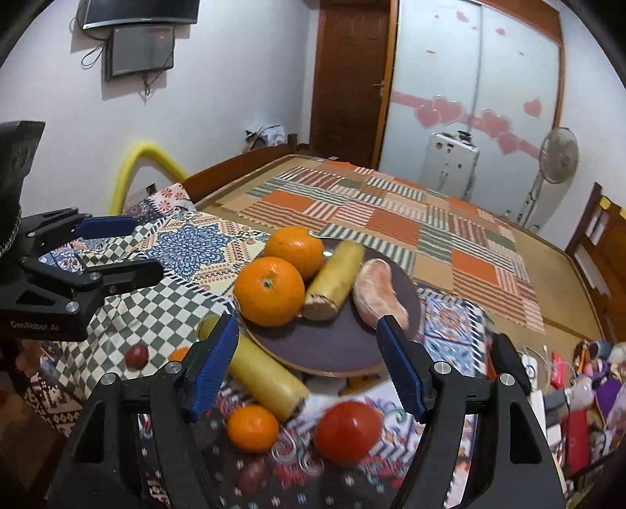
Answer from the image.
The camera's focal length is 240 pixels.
what's the real distance point (443, 155) to point (356, 316)
=> ~1.602 m
what's the real distance point (186, 252) to point (255, 345)
=> ~0.209 m
what's the real distance point (473, 207) to point (420, 154)
=> ~0.929 m
Is point (443, 155) farther from the camera than point (420, 154), or is it the other way around?
=> point (420, 154)
please estimate depth for point (186, 252)
=> ~0.326 m
how far away is point (481, 149) from the camera in this shot
=> ~1.412 m
camera to point (473, 207) distance pls
=> ~1.025 m
